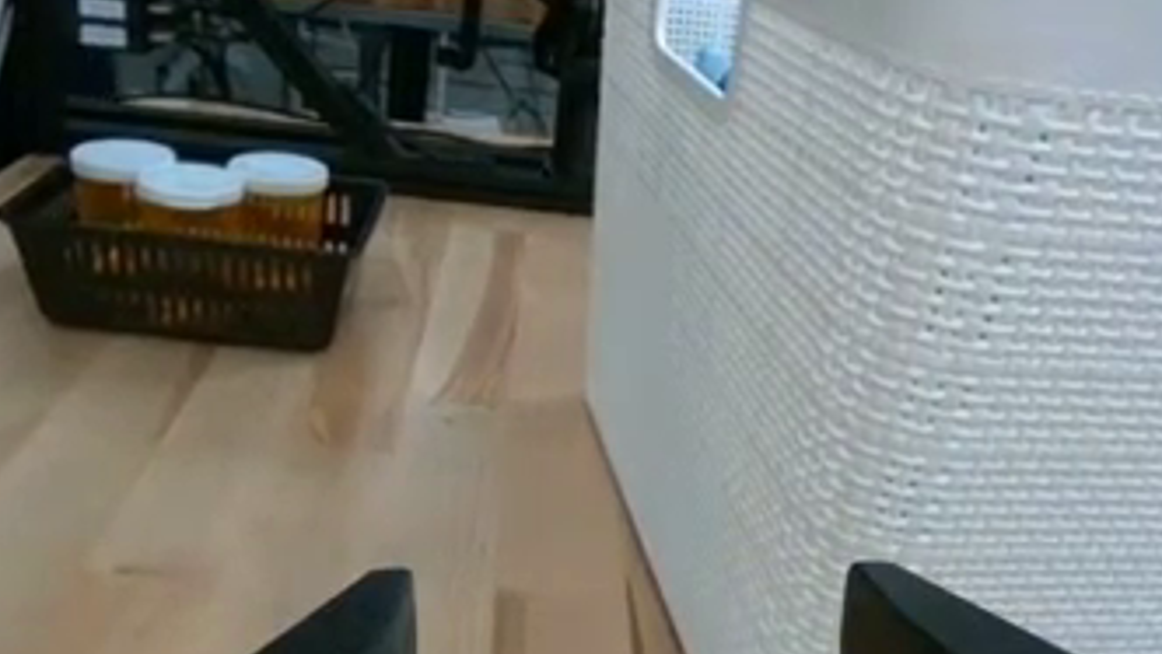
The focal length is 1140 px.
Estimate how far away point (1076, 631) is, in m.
0.250
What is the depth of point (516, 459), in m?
0.457
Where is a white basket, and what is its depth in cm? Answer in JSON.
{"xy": [1132, 274], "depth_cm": 20.8}
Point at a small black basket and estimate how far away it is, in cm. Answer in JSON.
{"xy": [120, 281], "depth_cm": 48.5}
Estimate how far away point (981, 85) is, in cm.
19.0
